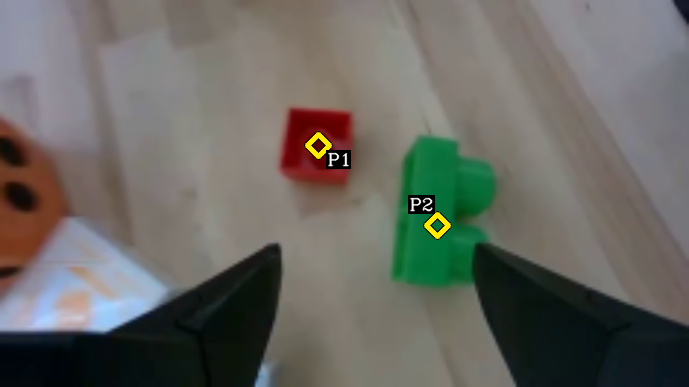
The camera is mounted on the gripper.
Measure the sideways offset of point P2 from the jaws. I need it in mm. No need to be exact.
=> Right: 26 millimetres.
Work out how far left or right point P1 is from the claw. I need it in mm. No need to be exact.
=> Left: 24 millimetres.
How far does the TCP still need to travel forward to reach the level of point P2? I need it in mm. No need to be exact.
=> 30 millimetres.
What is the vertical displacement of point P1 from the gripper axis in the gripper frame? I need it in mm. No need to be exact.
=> Up: 21 millimetres.
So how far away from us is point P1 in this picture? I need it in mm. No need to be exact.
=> 166 millimetres.
